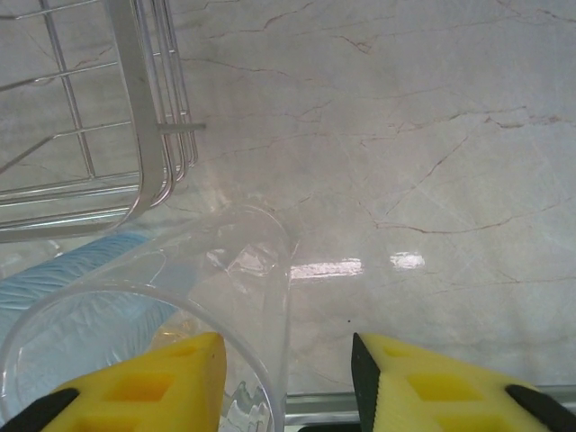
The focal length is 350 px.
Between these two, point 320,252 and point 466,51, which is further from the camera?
point 320,252

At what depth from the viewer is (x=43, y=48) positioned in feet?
0.688

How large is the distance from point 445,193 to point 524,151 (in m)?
0.047

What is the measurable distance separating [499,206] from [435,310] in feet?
0.247

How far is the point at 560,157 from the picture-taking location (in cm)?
19.5

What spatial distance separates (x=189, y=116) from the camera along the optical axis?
211 mm

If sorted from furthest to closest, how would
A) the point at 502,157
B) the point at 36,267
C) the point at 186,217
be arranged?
1. the point at 186,217
2. the point at 502,157
3. the point at 36,267

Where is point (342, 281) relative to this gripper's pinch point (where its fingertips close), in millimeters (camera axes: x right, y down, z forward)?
(36, 6, 136)

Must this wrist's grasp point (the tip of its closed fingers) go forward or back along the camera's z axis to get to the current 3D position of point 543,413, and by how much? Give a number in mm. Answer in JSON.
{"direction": "back", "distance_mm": 37}

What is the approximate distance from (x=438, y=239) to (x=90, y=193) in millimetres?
225

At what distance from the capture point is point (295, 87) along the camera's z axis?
200mm

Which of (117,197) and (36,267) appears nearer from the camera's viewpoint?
(36,267)

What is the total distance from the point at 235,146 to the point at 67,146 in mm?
111

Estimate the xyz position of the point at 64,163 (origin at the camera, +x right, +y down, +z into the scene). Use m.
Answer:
(-0.143, -0.035, 0.229)

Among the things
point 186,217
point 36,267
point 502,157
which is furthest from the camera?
point 186,217

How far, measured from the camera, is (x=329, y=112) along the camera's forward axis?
20.2 cm

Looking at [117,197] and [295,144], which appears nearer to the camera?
[295,144]

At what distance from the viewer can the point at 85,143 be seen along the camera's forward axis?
8.79 inches

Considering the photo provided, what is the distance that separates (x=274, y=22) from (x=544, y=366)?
272 millimetres

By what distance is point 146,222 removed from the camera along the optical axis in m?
0.234

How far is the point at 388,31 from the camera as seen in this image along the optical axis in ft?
0.614

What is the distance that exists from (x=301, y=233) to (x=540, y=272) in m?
0.147

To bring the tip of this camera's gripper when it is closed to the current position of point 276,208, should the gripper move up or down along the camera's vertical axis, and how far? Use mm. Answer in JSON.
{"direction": "up", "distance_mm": 41}

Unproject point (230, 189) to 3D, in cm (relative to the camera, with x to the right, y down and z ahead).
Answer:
(-3.3, -1.7, 22.1)

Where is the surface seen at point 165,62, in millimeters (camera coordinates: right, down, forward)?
(-69, -90, 204)

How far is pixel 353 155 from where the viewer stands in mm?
207

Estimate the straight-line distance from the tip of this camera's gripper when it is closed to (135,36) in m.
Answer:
0.100
